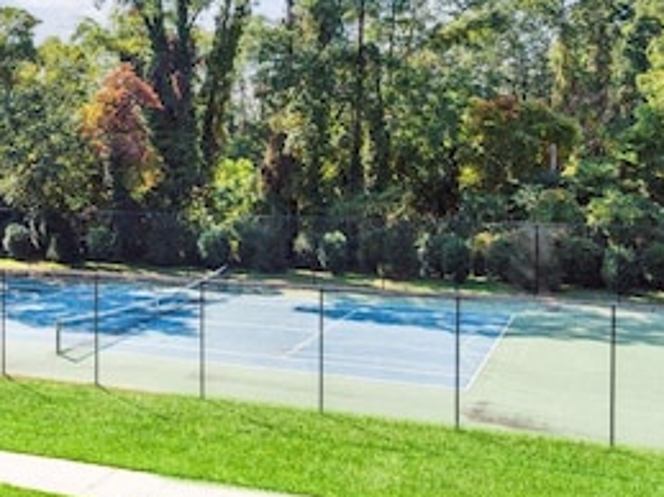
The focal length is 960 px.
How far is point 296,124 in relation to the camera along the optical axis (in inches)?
1331

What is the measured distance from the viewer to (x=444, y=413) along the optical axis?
14671 mm

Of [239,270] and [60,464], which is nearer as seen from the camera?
[60,464]

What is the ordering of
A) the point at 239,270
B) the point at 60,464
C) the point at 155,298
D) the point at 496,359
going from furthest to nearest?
the point at 239,270 → the point at 155,298 → the point at 496,359 → the point at 60,464

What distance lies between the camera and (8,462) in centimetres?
1055

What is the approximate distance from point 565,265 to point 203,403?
17803mm

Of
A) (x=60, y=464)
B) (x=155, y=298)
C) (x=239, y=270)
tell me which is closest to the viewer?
(x=60, y=464)

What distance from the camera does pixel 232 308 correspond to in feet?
82.9

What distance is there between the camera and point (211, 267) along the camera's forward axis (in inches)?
1228

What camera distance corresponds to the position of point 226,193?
34795 mm

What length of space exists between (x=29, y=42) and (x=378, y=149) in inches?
627

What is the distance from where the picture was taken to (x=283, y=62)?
3344 cm

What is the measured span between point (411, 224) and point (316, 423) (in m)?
18.1

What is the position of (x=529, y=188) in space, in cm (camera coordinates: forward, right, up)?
(3185, 614, 198)

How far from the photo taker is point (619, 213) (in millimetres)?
29390

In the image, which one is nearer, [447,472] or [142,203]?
[447,472]

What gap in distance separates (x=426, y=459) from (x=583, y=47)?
143 feet

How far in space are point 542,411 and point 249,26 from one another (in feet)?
78.2

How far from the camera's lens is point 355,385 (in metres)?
16.8

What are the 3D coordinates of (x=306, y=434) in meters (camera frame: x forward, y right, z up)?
(12.27, -0.36, -2.28)

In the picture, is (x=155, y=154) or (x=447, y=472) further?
(x=155, y=154)

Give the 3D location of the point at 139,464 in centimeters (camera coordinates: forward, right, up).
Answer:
(1065, -214, -238)

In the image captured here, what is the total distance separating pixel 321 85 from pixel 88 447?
77.8ft
